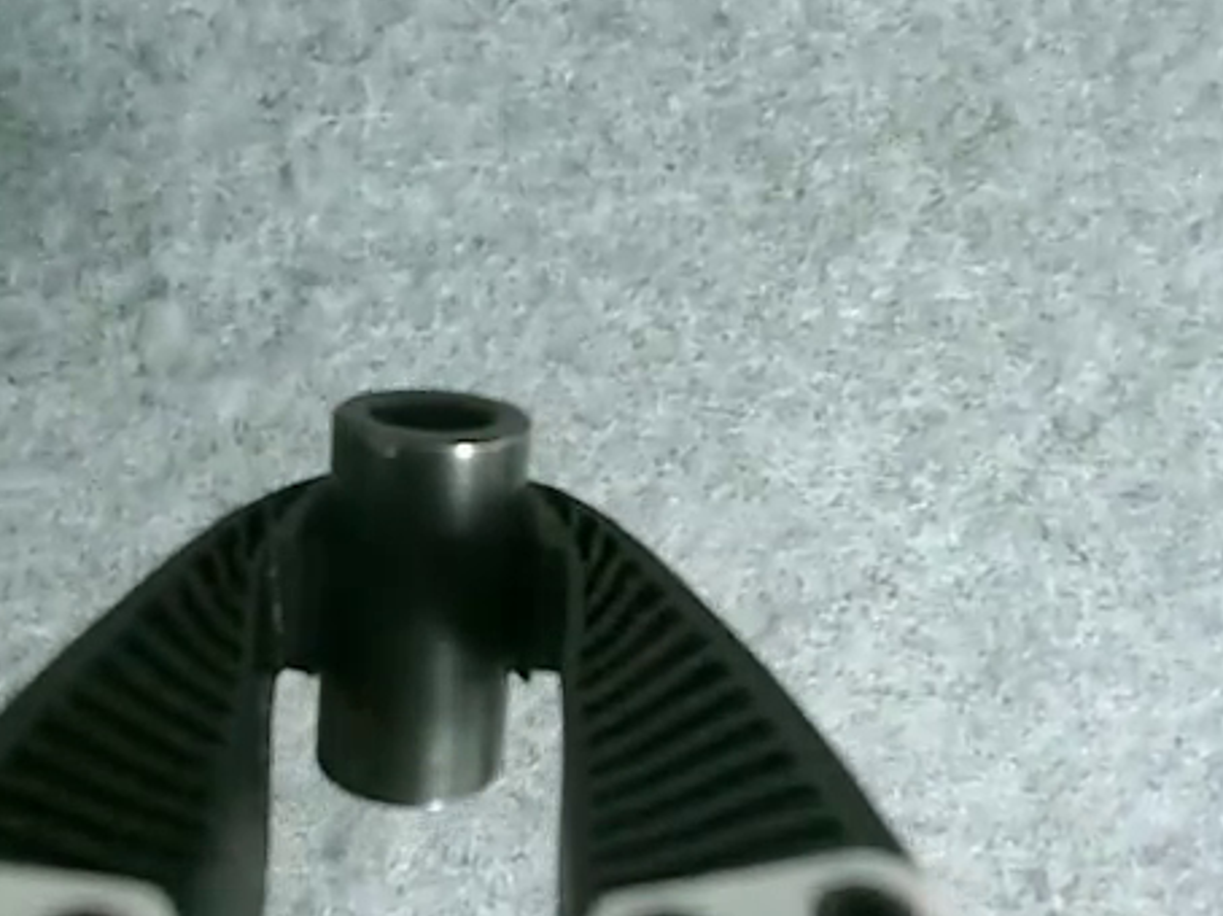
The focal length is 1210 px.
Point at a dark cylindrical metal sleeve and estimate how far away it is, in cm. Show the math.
Pixel: (424, 502)
Edge pixels: (394, 800), (435, 393)
Apparent size = sqrt((435 - 394)^2 + (800 - 393)^2) = 409 px
Actual size: about 4.1 cm
Depth = focal length * actual size / apparent size = 1210 * 4.1 / 409 = 12.1 cm
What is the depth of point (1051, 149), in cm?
24.0
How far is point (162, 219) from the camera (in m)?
0.207
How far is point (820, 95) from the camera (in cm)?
23.1
